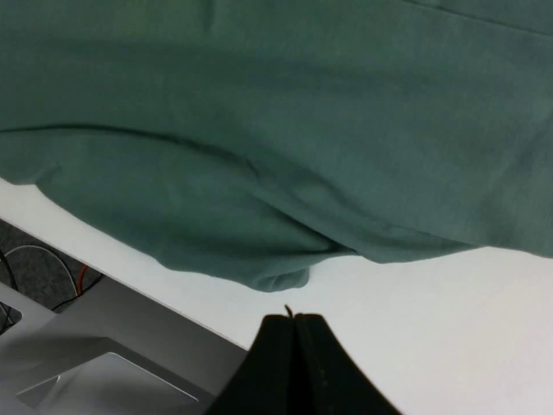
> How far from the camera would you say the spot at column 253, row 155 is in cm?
23.6 cm
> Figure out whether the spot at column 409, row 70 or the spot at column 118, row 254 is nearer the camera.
The spot at column 409, row 70
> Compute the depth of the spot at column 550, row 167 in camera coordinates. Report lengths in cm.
19.8 cm
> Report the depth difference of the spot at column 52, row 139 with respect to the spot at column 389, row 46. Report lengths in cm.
6.4 cm
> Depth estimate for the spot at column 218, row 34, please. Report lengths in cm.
24.1 cm
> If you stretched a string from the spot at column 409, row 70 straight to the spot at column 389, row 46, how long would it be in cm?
1.3 cm
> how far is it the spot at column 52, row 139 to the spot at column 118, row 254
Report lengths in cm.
7.0 cm
